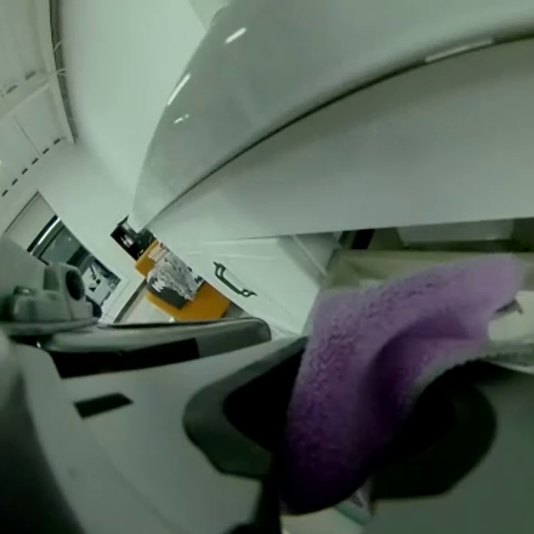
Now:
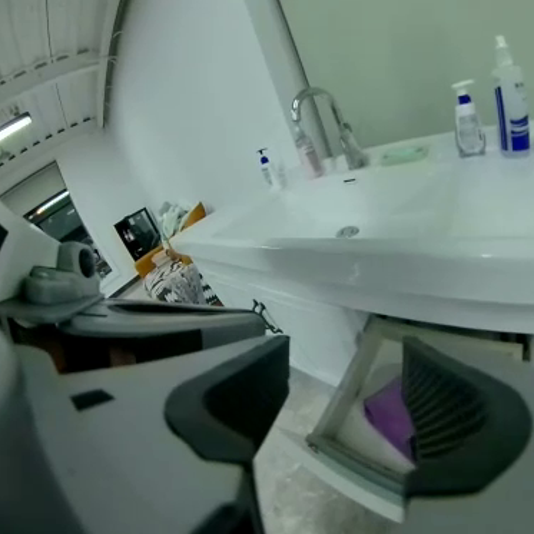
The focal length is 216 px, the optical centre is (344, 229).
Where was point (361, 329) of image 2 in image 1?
[323, 269]
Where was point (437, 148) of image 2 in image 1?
hidden
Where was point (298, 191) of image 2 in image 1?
hidden
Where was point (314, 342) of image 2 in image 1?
[286, 299]
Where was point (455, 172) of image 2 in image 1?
hidden
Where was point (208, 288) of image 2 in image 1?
[191, 269]
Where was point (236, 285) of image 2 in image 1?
[193, 250]
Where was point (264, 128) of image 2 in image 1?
hidden
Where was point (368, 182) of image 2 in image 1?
hidden
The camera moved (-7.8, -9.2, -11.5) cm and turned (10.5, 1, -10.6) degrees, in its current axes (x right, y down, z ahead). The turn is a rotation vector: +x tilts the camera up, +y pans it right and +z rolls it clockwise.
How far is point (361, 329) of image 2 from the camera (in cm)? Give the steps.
In image 1: (323, 269)
Lens distortion: too large to triangulate
Depth by eye ≈ 37.8 cm
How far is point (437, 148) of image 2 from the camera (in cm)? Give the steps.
In image 1: hidden, so can't triangulate
Depth by eye ≈ 50.9 cm
